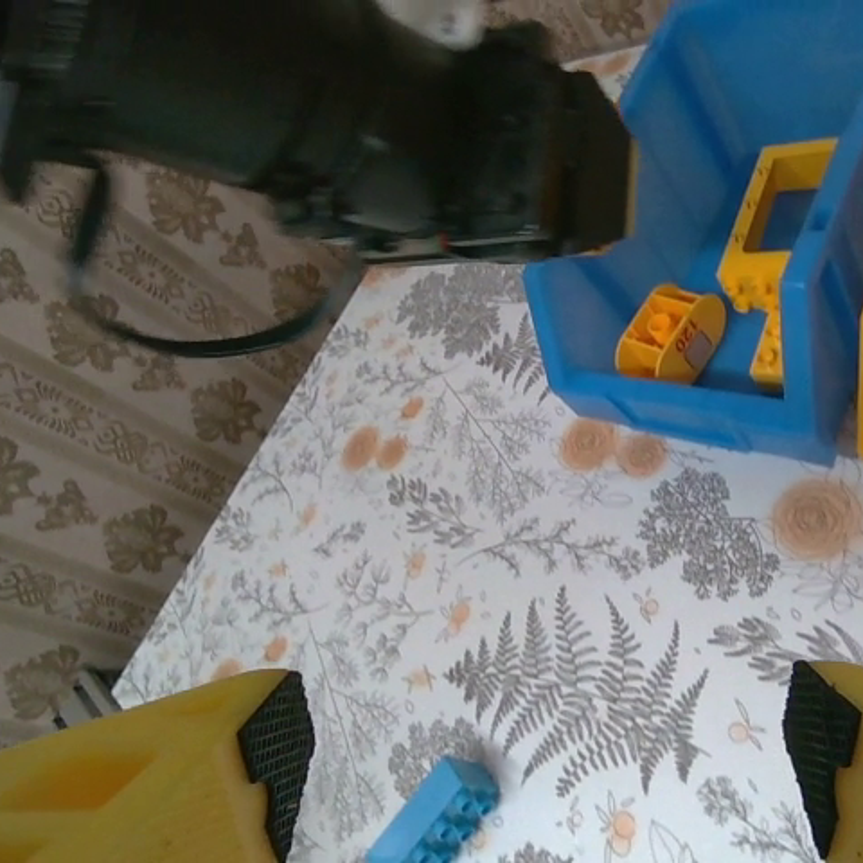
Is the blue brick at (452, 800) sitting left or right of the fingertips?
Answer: For the blue brick at (452, 800), it's left.
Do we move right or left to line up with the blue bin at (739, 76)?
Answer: Right, I think.
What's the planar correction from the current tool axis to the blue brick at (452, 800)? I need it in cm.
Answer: It's 4.2 centimetres to the left and 22.9 centimetres down in the gripper's frame.
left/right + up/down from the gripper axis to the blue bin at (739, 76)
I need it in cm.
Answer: The alignment correction needed for the blue bin at (739, 76) in the gripper's own frame is 12.1 centimetres to the right and 8.8 centimetres up.
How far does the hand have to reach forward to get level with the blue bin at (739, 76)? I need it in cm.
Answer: Around 39.4 centimetres to go.
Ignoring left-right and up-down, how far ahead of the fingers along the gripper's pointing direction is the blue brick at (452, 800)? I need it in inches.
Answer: That'd be 6.2 inches.
